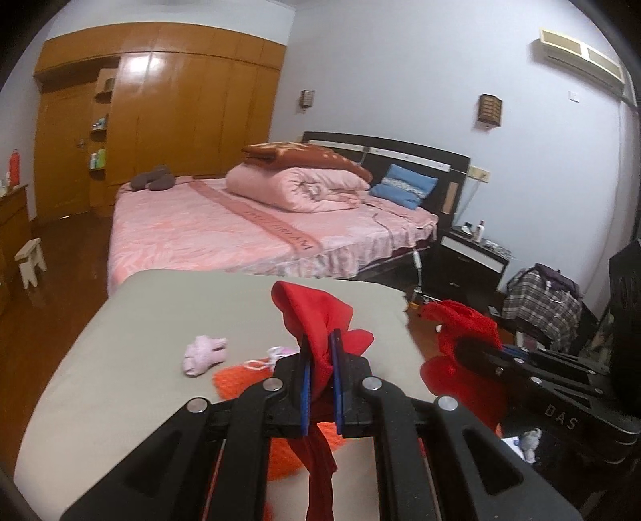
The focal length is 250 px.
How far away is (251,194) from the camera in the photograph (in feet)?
4.086

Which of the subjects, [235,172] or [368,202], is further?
[368,202]

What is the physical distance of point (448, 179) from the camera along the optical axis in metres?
1.602

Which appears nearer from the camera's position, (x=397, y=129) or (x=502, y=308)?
(x=502, y=308)

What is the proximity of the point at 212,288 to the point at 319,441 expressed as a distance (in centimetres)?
38.6

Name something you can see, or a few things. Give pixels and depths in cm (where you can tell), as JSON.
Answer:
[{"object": "plaid bag", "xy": [541, 305]}, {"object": "pale pink glove", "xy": [204, 353], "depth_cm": 25.5}, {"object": "orange knit mat", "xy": [240, 377], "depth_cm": 25.8}, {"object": "red glove", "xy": [317, 321], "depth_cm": 11.0}]

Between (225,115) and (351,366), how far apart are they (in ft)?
11.385

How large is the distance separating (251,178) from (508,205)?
1753 mm

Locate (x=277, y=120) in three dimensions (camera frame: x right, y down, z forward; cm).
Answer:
(-59.6, -213.7, 293.3)

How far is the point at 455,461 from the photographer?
0.041 metres

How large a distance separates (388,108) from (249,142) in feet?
6.622

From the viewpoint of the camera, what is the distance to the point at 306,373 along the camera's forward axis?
8.6cm

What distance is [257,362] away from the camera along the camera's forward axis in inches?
11.01

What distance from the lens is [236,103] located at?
2566 mm

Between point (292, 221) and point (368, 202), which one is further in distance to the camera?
point (368, 202)

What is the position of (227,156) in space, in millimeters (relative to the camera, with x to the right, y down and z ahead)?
(-1255, -1587, 2891)

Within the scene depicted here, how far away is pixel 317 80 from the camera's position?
90.88 inches

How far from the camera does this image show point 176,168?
2.468 meters
